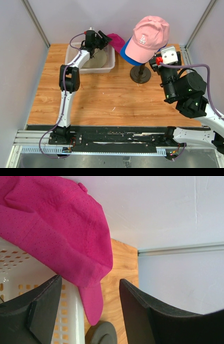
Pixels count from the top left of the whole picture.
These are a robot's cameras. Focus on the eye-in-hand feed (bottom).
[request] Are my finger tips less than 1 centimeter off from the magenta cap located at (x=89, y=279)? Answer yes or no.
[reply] no
